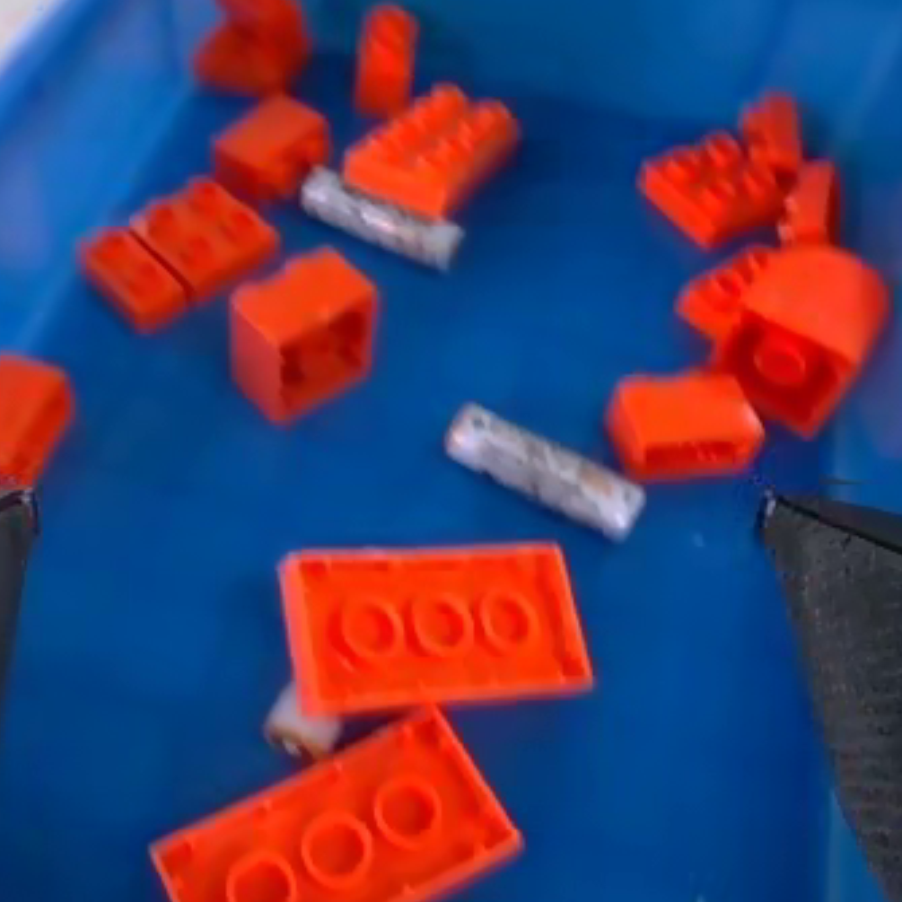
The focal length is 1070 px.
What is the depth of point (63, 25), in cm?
25.4
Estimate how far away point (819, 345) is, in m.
0.236
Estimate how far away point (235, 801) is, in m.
0.197
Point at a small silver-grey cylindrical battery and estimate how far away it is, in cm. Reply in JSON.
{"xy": [561, 480], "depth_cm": 23.2}
